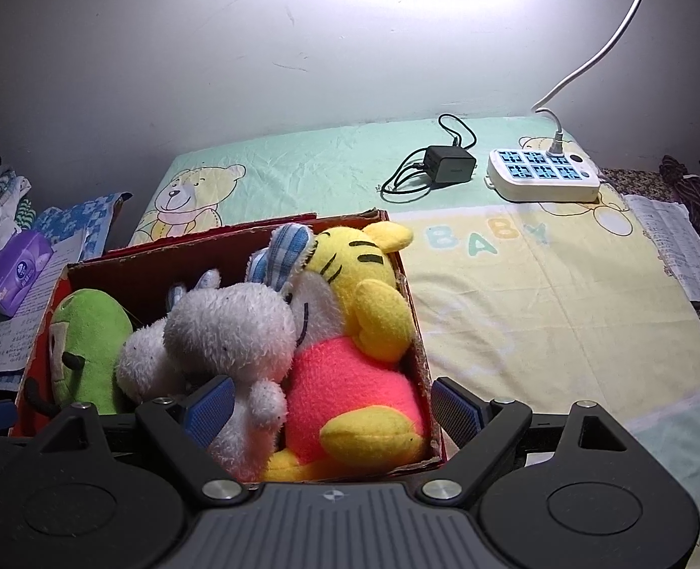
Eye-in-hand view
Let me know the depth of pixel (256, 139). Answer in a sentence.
Relative to the camera, pixel (256, 139) sits at a depth of 25.8 inches.
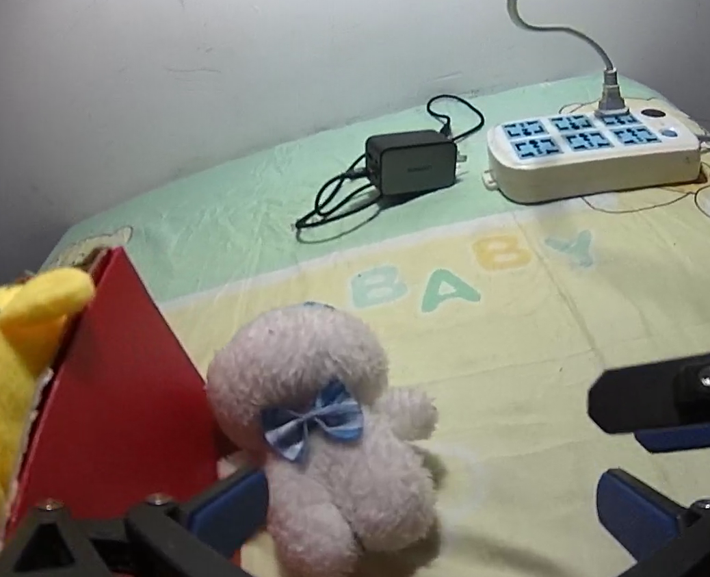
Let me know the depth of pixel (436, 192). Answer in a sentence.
Relative to the camera, pixel (436, 192) sits at a depth of 16.2 inches.
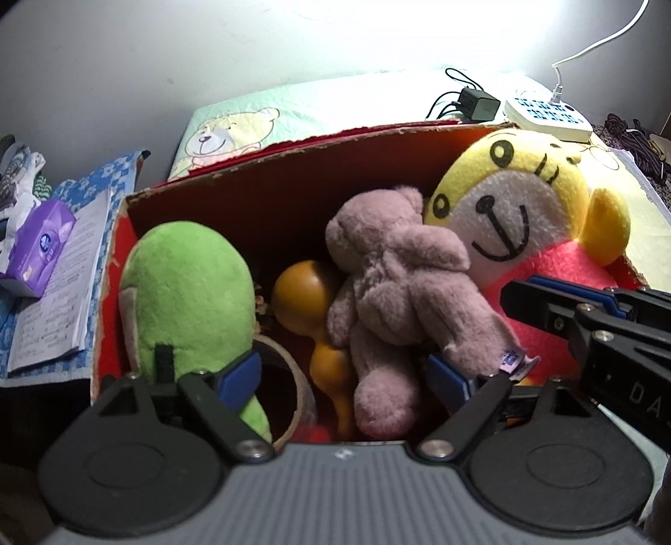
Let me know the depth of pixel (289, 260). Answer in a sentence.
Relative to the camera, pixel (289, 260) sits at a depth of 9.9 inches.
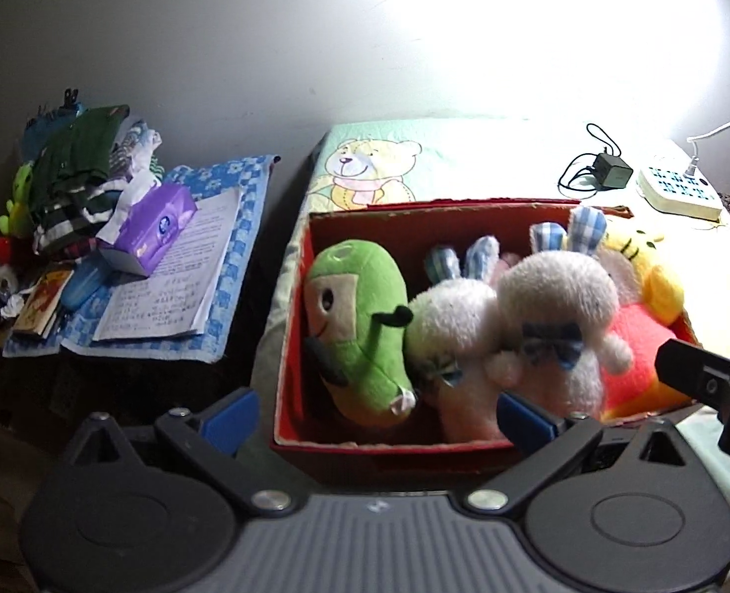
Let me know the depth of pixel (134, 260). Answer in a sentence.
Relative to the camera, pixel (134, 260) sits at a depth of 18.3 inches.
